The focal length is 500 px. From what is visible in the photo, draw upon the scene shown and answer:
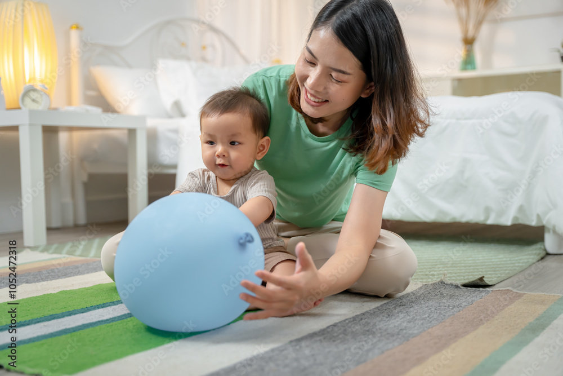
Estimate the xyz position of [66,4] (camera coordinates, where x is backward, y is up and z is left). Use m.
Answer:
(-2.51, 0.93, 1.09)

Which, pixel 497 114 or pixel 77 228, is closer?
pixel 497 114

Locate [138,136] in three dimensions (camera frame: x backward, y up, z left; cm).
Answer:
(-220, 23, 63)

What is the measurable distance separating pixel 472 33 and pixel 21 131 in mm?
3258

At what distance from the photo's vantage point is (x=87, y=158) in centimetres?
245

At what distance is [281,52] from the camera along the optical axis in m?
3.65

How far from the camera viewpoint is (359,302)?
3.59ft

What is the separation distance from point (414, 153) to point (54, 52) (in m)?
1.62

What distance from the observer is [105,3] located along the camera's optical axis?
8.86 ft

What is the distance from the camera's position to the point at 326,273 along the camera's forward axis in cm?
87

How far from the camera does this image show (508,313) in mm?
1009

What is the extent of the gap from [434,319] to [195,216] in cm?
51

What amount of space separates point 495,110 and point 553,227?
0.45 metres

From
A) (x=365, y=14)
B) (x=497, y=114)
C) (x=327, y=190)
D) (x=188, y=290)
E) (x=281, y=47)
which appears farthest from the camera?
(x=281, y=47)

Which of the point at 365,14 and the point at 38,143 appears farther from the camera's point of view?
the point at 38,143

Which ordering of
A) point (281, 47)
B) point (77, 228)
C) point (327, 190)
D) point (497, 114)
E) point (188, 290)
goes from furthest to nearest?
point (281, 47) → point (77, 228) → point (497, 114) → point (327, 190) → point (188, 290)

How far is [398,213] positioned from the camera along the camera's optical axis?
1920 millimetres

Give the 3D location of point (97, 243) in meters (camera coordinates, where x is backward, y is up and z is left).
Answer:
(-1.94, -0.22, 0.72)

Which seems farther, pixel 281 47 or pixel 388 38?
pixel 281 47

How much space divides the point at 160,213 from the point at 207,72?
2.01m

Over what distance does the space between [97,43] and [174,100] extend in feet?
1.82

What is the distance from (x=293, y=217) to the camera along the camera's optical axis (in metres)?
1.28

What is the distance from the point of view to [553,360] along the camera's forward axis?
0.77 meters
